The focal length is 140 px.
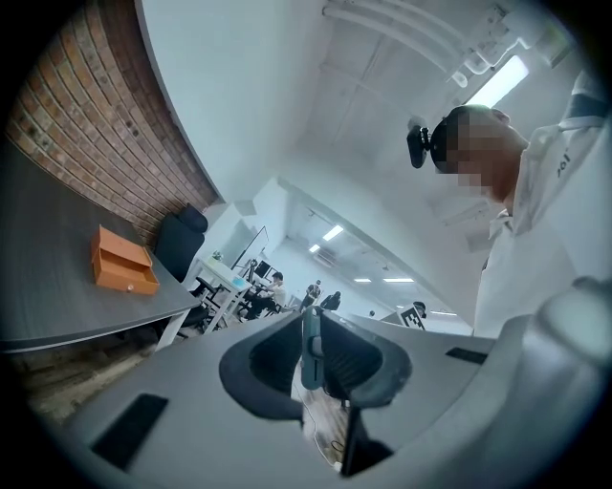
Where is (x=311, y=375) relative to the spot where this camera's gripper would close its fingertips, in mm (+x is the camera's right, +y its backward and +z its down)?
(-3, -21, 101)

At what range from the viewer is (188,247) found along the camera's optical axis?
1098 mm

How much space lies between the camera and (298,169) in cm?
182.0

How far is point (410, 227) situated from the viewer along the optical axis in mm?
1984

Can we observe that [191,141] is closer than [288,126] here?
Yes

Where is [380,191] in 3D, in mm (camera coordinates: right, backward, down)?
(1120, -2015, -781)

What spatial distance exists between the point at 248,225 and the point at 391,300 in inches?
210.36

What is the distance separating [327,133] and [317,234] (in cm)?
321.9

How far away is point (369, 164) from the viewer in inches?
83.15

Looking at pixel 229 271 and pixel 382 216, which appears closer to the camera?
pixel 229 271

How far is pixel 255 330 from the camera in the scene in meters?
0.072

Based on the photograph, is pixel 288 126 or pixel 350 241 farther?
pixel 350 241

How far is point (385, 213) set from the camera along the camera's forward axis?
1.940 m

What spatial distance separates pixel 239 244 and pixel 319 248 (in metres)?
3.283

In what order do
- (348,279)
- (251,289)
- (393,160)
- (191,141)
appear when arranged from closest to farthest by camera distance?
(191,141)
(393,160)
(251,289)
(348,279)

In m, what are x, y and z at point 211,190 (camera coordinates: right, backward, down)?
(-0.964, -1.266, -0.525)

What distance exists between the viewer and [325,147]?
2.021m

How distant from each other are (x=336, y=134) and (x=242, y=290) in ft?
8.068

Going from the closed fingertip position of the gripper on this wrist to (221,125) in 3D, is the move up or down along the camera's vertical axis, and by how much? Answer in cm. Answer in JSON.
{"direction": "up", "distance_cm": 87.1}

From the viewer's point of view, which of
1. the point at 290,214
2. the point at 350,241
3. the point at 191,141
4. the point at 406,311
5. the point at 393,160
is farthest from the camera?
the point at 290,214

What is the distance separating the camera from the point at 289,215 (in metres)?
4.541

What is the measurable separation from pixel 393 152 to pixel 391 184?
555 millimetres

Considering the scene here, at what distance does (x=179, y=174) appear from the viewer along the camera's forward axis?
2.676ft

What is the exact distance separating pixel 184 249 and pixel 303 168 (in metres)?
1.688

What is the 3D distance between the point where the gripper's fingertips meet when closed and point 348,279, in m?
5.378

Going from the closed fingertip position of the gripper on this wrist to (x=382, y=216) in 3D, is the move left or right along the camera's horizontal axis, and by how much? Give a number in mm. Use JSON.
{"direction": "right", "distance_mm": 1078}

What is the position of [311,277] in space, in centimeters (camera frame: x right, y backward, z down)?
(14.6, -492.7, 122.7)
